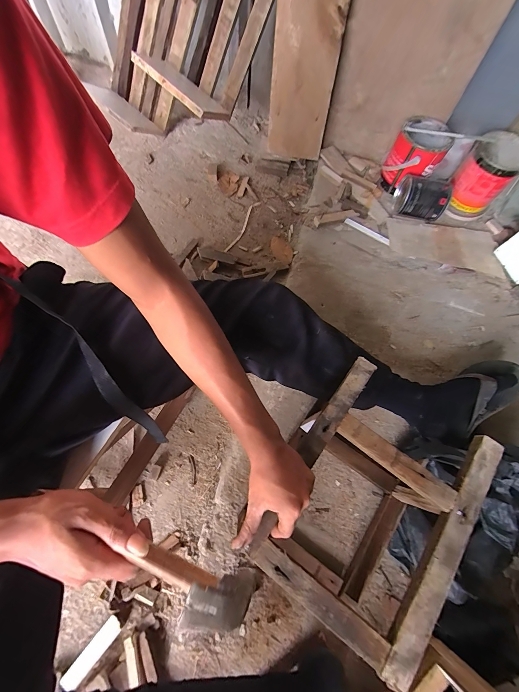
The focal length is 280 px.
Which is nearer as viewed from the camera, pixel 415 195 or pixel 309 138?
pixel 415 195

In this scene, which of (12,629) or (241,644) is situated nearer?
(12,629)

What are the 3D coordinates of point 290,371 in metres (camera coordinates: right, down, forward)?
(0.058, 0.048, 0.529)

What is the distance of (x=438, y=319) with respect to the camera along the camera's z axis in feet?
2.559

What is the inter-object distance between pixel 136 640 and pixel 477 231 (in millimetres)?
1347

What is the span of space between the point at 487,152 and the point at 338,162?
430mm

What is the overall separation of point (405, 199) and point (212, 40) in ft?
2.401

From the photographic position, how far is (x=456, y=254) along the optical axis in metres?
0.851

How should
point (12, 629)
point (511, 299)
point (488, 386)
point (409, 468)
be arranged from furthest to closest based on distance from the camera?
1. point (511, 299)
2. point (488, 386)
3. point (409, 468)
4. point (12, 629)

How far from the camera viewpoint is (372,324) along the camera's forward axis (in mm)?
747

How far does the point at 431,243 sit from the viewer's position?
2.791 feet

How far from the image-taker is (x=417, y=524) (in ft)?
1.803

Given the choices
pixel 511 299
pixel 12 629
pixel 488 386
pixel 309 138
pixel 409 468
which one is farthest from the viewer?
pixel 309 138

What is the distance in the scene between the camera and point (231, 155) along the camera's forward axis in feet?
3.298

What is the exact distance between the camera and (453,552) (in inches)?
14.79

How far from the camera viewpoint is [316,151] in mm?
944

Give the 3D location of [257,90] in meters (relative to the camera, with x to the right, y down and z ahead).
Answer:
(-0.009, -0.911, 1.003)

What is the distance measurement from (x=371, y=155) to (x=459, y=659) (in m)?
1.240

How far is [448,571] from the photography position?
36.8 centimetres

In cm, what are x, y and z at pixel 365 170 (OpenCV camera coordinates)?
(36.6, -60.6, 97.1)

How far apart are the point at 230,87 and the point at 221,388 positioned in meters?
0.993

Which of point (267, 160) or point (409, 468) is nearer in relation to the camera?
point (409, 468)

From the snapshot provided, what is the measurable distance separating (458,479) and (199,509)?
482mm
